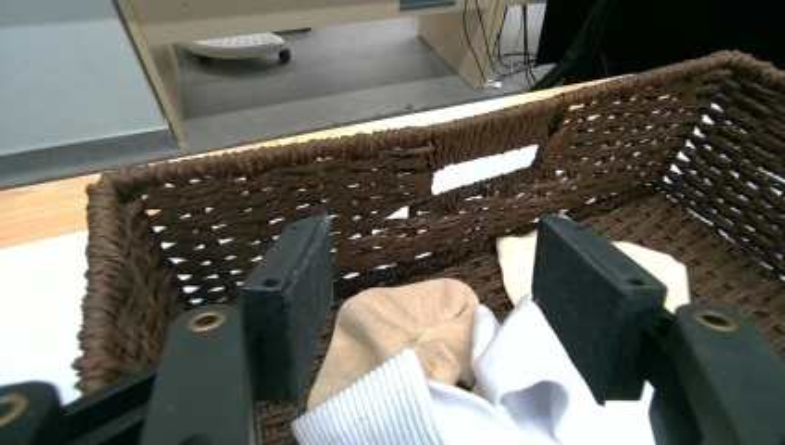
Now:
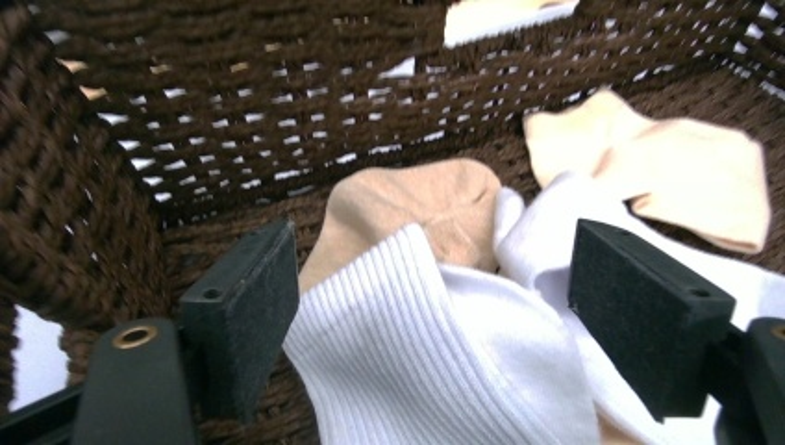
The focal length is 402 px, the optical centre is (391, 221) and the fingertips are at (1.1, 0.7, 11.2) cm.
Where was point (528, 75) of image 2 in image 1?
[499, 210]
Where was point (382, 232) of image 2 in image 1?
[383, 349]
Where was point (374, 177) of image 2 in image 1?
[376, 295]
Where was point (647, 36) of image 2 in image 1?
[591, 178]
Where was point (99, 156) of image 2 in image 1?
[166, 291]
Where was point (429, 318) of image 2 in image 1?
[421, 430]
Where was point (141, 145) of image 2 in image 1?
[193, 277]
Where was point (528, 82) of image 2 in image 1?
[499, 215]
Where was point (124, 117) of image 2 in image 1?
[186, 259]
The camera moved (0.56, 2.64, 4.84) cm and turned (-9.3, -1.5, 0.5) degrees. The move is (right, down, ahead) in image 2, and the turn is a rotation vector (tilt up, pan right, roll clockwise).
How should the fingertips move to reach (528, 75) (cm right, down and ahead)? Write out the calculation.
Same point in image 1: (499, 210)
Lens distortion: small
With the camera's turn undone = (499, 210) rotated by (9.3, 1.5, -0.5) degrees = (512, 142)
Shift in y = 142 − 75 = 67 px
Pixels from centre = 142 − 221 = -79 px
Depth = (focal length × move down − pixels from centre × move ahead) / shift = (402 × 2.64 − (-79) × 4.84) / 67 = (1061.28 − (-382.36)) / 67 = 1443.64 / 67 = 21.5 cm
Right of the camera = (x − centre x) × depth / focal length = (528 − 391) × 21.5 / 402 = 7.3 cm
Down from the camera = (y − centre y) × depth / focal length = (75 − 221) × 21.5 / 402 = -7.8 cm
From the fingertips = (right, down, depth) − fingertips = (7.3, -7.8, 21.5) − (1.1, 0.7, 11.2) = (6.2, -8.5, 10.3) cm
Is that point where the fingertips would close? no
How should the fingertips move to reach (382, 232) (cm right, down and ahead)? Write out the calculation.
Same point in image 1: (383, 349)
Lens distortion: small
With the camera's turn undone = (383, 349) rotated by (9.3, 1.5, -0.5) degrees = (394, 280)
Shift in y = 280 − 232 = 48 px
Pixels from centre = 280 − 221 = 59 px
Depth = (focal length × move down − pixels from centre × move ahead) / shift = (402 × 2.64 − 59 × 4.84) / 48 = (1061.28 − 285.56) / 48 = 775.72 / 48 = 16.2 cm
Right of the camera = (x − centre x) × depth / focal length = (382 − 391) × 16.2 / 402 = -0.4 cm
Down from the camera = (y − centre y) × depth / focal length = (232 − 221) × 16.2 / 402 = 0.4 cm
From the fingertips = (right, down, depth) − fingertips = (-0.4, 0.4, 16.2) − (1.1, 0.7, 11.2) = (-1.5, -0.3, 5.0) cm
Is that point where the fingertips would close? no
